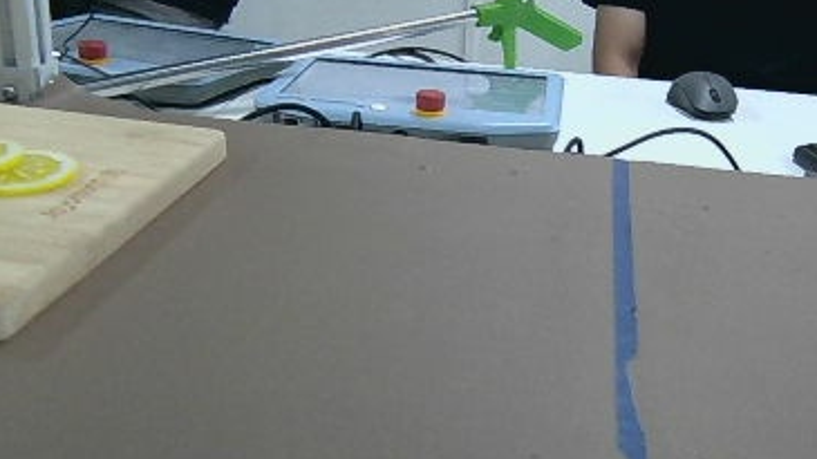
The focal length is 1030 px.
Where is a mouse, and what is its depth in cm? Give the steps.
Position in the image: (699, 95)
Edges: (668, 96), (735, 96)
Size in the image = 735 - 668 = 67 px
Actual size ≈ 7.7 cm
Distance = focal length · actual size / size in the image = 1030 · 7.7 / 67 = 118.4 cm
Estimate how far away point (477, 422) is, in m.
0.370
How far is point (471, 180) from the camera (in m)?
0.610
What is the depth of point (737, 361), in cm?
42.9
